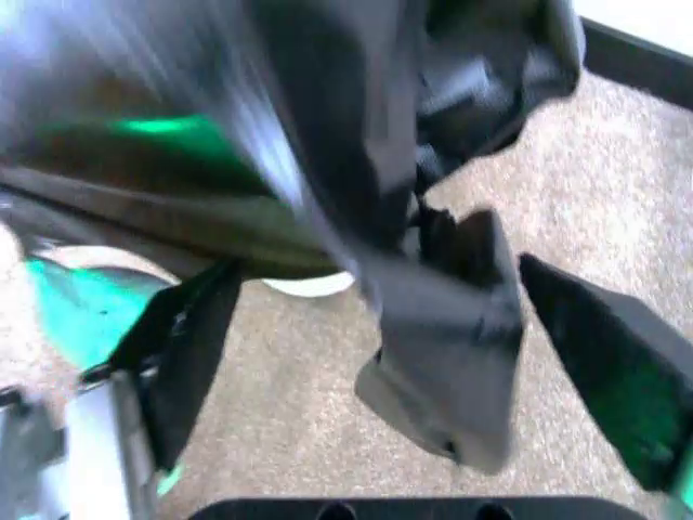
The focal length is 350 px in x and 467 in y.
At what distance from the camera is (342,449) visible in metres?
0.349

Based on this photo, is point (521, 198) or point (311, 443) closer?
point (311, 443)

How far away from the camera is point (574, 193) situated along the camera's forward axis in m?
0.439

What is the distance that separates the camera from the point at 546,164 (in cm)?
45.3

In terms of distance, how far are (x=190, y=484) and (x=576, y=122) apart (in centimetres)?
57.1

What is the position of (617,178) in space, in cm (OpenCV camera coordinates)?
(34.9, -8.1, 44.6)

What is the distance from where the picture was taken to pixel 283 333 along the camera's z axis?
0.385m

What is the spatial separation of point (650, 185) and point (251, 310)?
0.506m

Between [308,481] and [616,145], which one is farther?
[616,145]

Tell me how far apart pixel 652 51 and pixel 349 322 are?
0.482 metres

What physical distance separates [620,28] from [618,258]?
0.778ft

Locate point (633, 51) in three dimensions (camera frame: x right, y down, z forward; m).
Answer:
(0.389, -0.213, 0.469)

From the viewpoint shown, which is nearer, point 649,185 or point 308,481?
point 308,481

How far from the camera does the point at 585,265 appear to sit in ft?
1.335

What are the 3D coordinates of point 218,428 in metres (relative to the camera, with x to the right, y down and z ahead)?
(-0.128, 0.125, 0.354)

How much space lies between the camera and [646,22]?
445mm

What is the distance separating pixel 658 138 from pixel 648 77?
2.65 inches

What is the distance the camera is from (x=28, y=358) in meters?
0.362

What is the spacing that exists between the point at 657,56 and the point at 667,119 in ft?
0.213

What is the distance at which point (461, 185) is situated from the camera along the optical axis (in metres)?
0.440

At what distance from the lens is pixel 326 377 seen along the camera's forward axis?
1.217 feet
